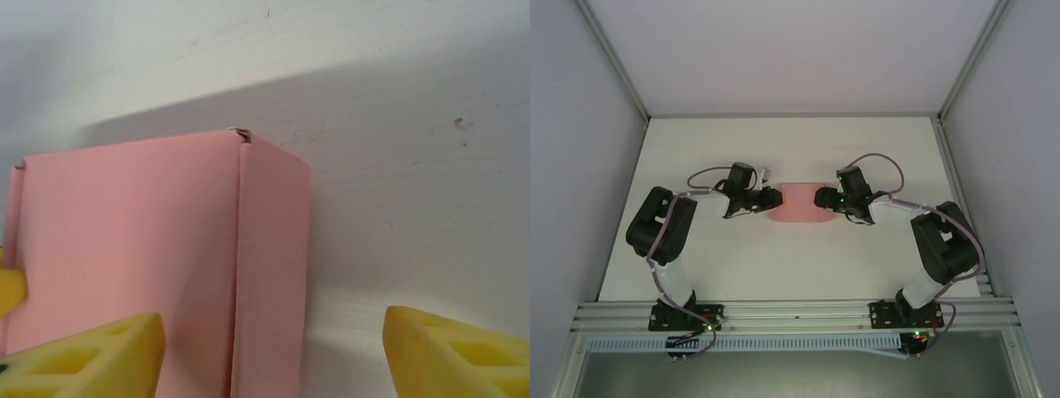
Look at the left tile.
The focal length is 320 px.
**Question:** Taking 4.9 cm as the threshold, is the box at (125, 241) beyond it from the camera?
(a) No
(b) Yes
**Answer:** (b)

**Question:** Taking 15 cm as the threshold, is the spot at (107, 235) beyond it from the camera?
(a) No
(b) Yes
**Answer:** (a)

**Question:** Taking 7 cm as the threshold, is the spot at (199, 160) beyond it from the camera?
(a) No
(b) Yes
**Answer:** (b)

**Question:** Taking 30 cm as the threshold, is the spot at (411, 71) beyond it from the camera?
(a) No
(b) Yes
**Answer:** (a)

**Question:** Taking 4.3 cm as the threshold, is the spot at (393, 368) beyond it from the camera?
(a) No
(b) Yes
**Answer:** (b)

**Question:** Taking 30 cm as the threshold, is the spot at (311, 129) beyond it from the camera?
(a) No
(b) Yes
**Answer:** (a)

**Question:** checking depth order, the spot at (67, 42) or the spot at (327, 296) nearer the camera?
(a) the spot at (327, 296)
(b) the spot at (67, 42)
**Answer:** (a)

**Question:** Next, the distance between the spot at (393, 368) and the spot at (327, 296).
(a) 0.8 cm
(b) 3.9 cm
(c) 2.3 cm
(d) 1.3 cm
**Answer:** (b)

